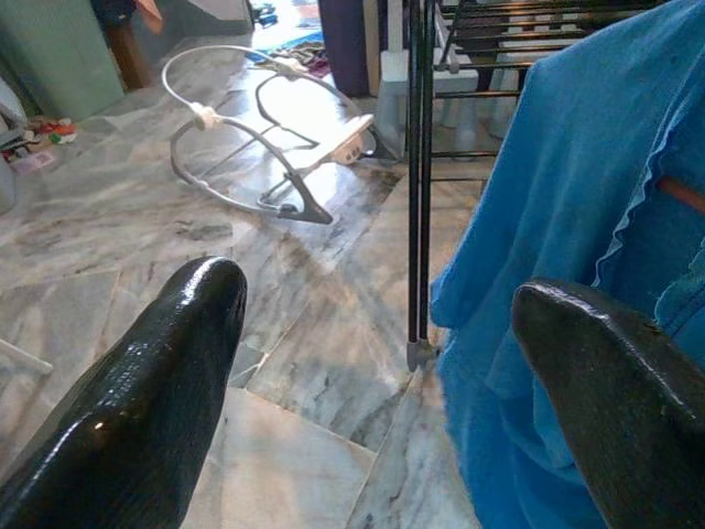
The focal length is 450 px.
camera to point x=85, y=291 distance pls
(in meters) 1.157 meters
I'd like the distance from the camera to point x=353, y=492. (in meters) 0.769 meters
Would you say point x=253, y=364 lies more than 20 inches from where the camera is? Yes
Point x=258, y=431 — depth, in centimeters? 85.7 centimeters
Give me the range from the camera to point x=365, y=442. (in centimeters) 82.9 centimeters
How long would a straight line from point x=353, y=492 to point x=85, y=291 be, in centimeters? 86.6 centimeters
